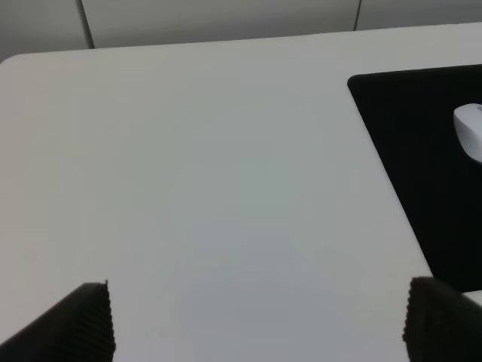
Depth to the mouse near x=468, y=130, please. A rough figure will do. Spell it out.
forty-eight centimetres
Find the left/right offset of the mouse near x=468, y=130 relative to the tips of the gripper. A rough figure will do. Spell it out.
twenty-three centimetres right
